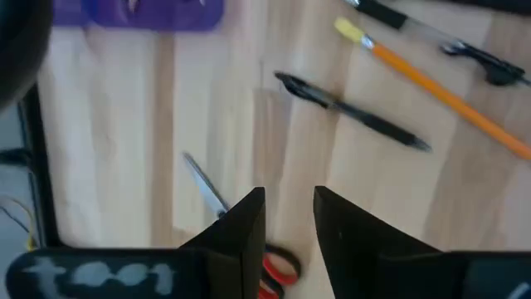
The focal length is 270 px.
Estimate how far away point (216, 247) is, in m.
0.06
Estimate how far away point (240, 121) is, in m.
0.27
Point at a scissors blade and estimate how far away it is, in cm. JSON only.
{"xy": [216, 203], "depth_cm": 29.6}
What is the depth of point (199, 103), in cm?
27.6
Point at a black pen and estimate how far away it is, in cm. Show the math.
Location: (299, 88)
Edge pixels: (278, 78), (431, 149)
Apparent span = sqrt((431 - 278)^2 + (149 - 78)^2) = 169 px
True span ≈ 13.8 cm
Distance from the camera = focal length * true span / apparent span = 270 * 13.8 / 169 = 22.0 cm
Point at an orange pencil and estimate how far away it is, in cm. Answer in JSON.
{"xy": [353, 33], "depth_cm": 20.7}
